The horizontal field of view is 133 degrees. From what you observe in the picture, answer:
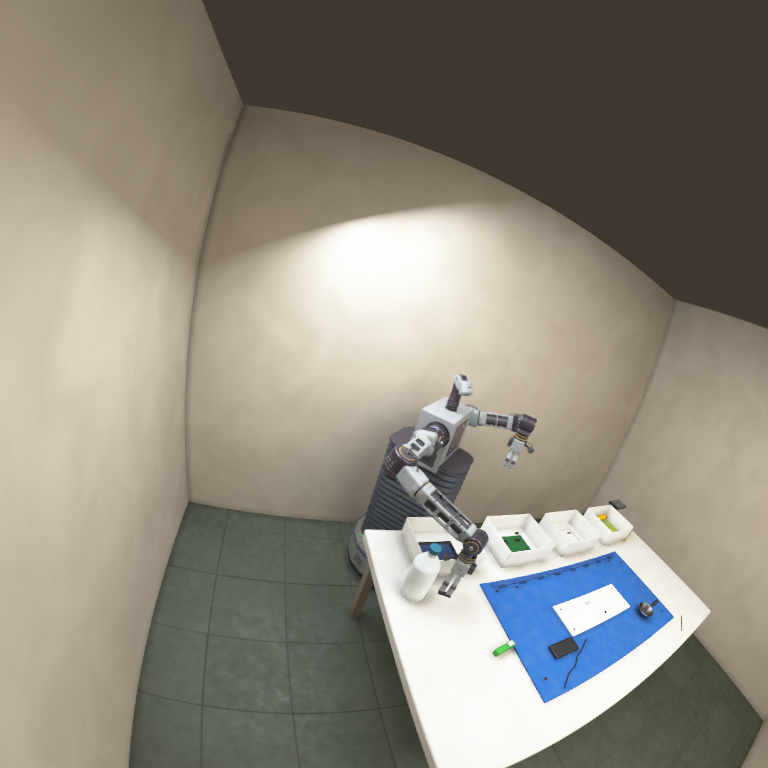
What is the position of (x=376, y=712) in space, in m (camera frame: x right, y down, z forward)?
(-0.036, 1.578, 1.037)

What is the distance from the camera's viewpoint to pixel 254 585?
1.61m

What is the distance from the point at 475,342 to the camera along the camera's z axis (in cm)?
207.6

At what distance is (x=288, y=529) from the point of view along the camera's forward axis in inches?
84.26

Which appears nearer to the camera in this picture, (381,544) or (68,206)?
(68,206)

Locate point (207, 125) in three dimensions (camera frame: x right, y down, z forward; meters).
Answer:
(-0.758, -1.111, 0.977)

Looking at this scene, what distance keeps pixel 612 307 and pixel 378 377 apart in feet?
6.64

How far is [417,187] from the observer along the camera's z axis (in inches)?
64.71

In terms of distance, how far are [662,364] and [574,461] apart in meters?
1.40

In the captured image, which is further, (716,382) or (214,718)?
(716,382)

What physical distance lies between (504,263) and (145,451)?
7.371 feet

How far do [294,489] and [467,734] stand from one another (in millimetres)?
1869

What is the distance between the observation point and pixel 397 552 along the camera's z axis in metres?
1.29

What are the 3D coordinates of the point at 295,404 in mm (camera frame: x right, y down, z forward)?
(-536, 124, 1960)

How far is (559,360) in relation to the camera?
7.521 ft

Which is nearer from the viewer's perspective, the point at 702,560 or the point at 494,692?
the point at 494,692

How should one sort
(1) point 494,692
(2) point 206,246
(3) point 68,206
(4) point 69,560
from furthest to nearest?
1. (2) point 206,246
2. (1) point 494,692
3. (4) point 69,560
4. (3) point 68,206

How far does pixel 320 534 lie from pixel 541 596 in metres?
1.56

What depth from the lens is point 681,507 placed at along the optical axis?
6.720 feet

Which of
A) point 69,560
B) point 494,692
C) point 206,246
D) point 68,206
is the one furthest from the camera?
point 206,246

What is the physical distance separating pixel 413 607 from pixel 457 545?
449 mm

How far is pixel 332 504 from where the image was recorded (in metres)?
2.30

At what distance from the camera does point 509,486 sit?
104.70 inches
